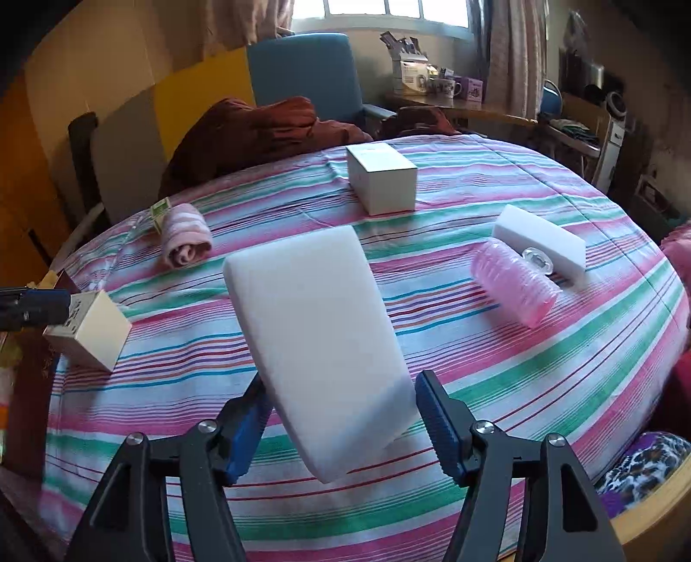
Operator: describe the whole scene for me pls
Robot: A two-fingered gripper holds a white rectangular block over a table with a striped pink, green and white cloth. Other things on the table include pale boxes or blocks, a clear pink bottle lying on its side and a rolled pink cloth. Behind it are a chair with something reddish-brown draped over it, a window with curtains and a small side table.
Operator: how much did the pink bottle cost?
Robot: Can't tell from a photo.
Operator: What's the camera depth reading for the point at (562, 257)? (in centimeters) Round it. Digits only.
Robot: 17
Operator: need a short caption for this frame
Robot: A robot gripper holding a white block above a table with a striped cloth.
